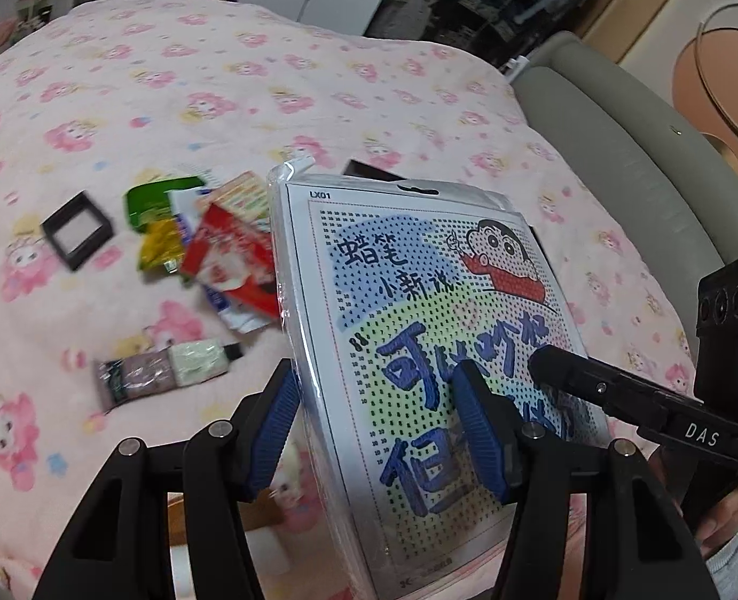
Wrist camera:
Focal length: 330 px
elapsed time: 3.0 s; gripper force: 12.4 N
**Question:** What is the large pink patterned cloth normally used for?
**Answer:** It is normally used to cover a bed.

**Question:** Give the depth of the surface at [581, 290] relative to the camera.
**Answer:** roughly 52.9 cm

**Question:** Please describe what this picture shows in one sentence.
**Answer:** A gripper is over a pink patterned bedspread with a plastic-wrapped cartoon picture with Chinese writing, a pile of colourful wrappers, a tube and a small black frame on it.

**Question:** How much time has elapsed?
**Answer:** The elapsed time is 3.0 s.

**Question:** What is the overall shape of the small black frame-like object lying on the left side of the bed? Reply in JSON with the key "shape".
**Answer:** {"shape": "square"}

